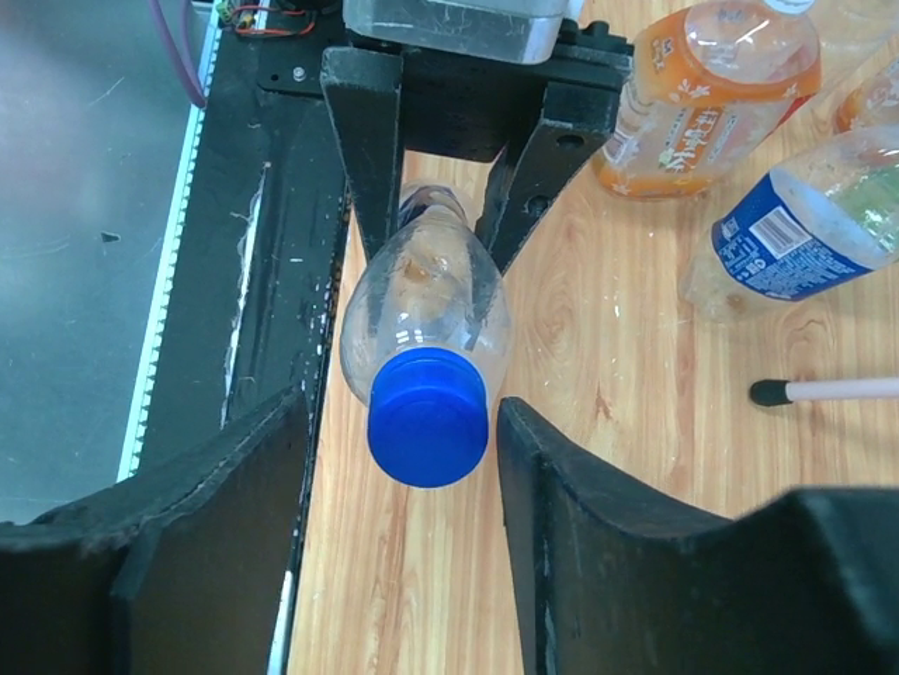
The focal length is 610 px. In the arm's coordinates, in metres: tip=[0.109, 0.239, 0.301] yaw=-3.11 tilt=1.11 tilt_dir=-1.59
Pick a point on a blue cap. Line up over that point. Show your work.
Blue cap: pixel (427, 411)
Spot straight below the gripper: (399, 407)
Gap right in the picture ≈ 0.006 m
Gap up in the picture ≈ -0.002 m
Picture right, in the arm's axes = (cos(yaw), sin(yaw)) = (cos(-3.11), sin(-3.11)) = (-1.000, -0.032)
Picture up, in the arm's axes = (-sin(yaw), cos(yaw)) = (0.032, -1.000)
Move = gap right * picture right + gap up * picture up = 0.006 * (-1.000, -0.032) + (-0.002) * (0.032, -1.000) = (-0.006, 0.002) m
Target = tip + move = (0.109, 0.239) + (-0.006, 0.002) = (0.103, 0.241) m
Distance to move = sqrt((-0.006)^2 + 0.002^2) = 0.006 m
Lined up before the move (within 0.02 m)? 0.006 < 0.02, so yes
